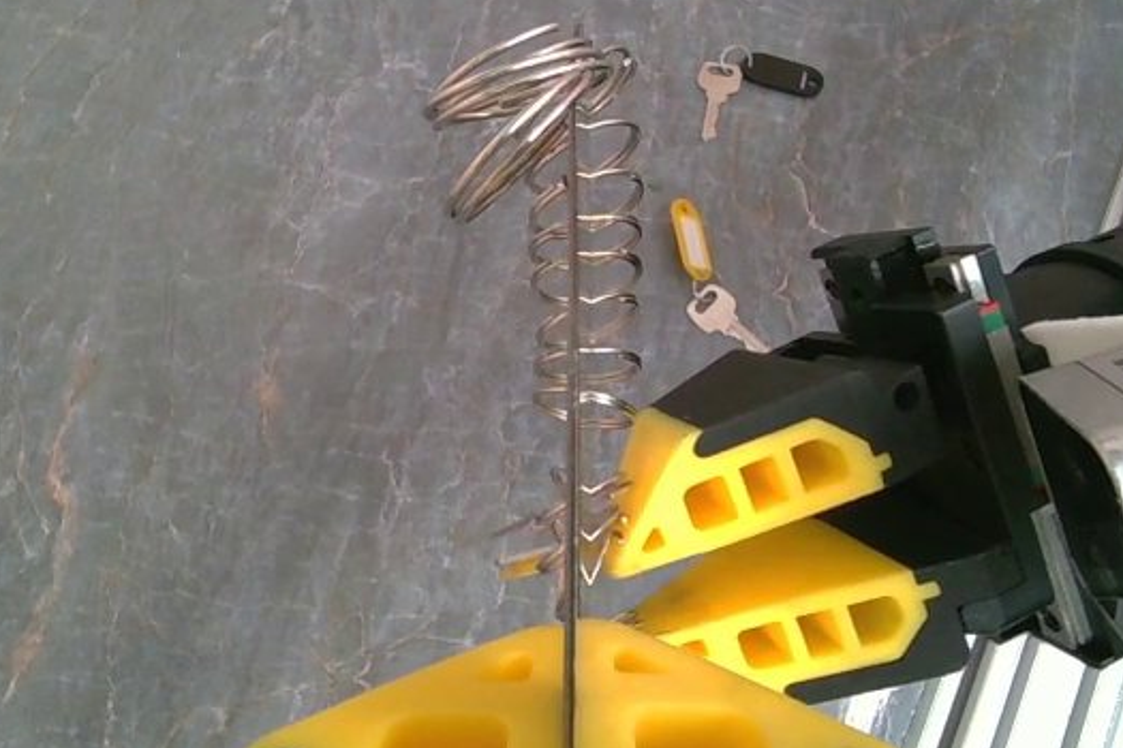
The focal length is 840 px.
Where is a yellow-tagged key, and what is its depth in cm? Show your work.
Pixel: (691, 246)
Edges: (681, 198), (701, 281)
Apparent span = sqrt((701 - 681)**2 + (281 - 198)**2) = 85 px
Real span ~ 4.8 cm
Distance = focal length * real span / apparent span = 840 * 4.8 / 85 = 47.4 cm
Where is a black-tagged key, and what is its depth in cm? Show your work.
Pixel: (783, 75)
Edges: (741, 64), (821, 85)
Apparent span = sqrt((821 - 741)**2 + (85 - 64)**2) = 83 px
Real span ~ 4.9 cm
Distance = focal length * real span / apparent span = 840 * 4.9 / 83 = 49.6 cm
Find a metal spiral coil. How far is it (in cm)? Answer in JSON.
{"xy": [555, 90], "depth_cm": 12.3}
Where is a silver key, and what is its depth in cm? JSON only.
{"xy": [711, 306], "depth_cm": 45.5}
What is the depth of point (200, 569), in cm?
41.4
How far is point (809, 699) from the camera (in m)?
0.18
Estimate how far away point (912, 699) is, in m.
0.40
